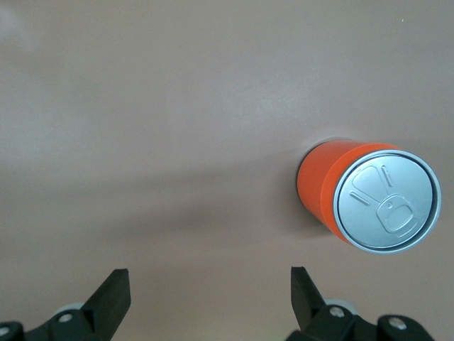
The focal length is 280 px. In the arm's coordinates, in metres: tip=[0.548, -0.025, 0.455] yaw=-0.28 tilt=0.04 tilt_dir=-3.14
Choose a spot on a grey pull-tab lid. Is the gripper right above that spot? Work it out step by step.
Grey pull-tab lid: pixel (386, 202)
Where the gripper would land: (229, 172)
Error right in the image ≈ 0.248 m
Error up in the image ≈ -0.022 m
Image right, in the arm's axes = (cos(yaw), sin(yaw)) = (cos(-0.28), sin(-0.28)) = (0.961, -0.276)
Image up, in the arm's axes = (-sin(yaw), cos(yaw)) = (0.276, 0.961)
Move = error right · image right + error up · image up = 0.248 · (0.961, -0.276) + (-0.022) · (0.276, 0.961) = (0.232, -0.090) m
New position = tip + move = (0.548, -0.025) + (0.232, -0.090) = (0.780, -0.115) m
Distance to move = √(0.232² + (-0.090)²) = 0.249 m
Lined up (within 0.02 m)? 0.249 ≥ 0.02, so no
